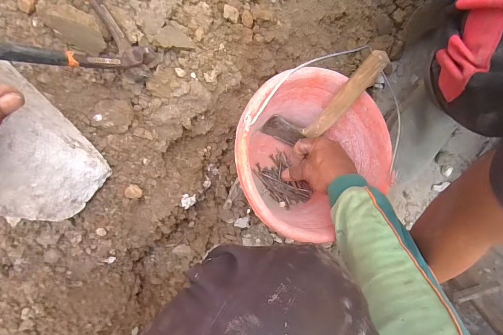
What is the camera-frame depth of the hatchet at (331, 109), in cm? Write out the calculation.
Opposite edges: (267, 135), (388, 57)
Real span across the view ≈ 22.2 cm
Span in pixels = √((388 − 267)² + (135 − 57)²) = 144 px
Focal length ≈ 310 px
Depth = focal length × real span / span in pixels = 310 × 22.2 / 144 = 47.8 cm
